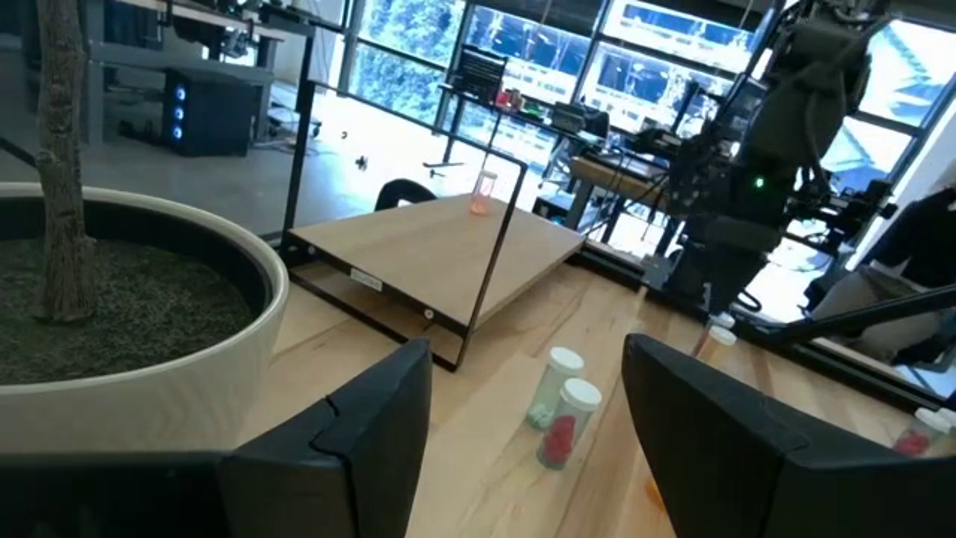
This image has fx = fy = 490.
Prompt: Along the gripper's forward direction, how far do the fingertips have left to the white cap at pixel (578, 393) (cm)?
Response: ~17.9 cm.

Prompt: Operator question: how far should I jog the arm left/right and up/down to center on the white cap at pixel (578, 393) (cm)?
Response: 5.3 cm to the right, then 12.9 cm down.

